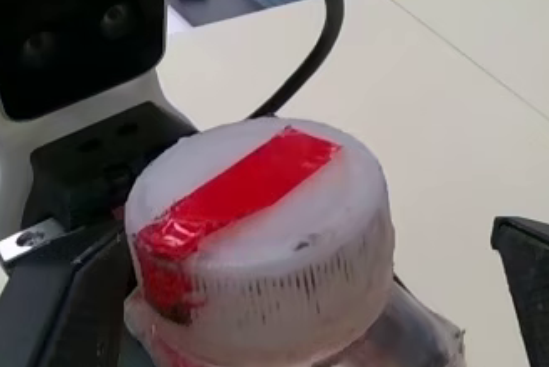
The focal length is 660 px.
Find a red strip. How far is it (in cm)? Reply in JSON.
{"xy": [282, 163], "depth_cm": 9.3}
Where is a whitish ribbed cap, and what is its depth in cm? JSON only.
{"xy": [278, 289], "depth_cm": 8.2}
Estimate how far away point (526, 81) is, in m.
0.493
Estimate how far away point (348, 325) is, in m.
0.090
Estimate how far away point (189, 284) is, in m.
0.084
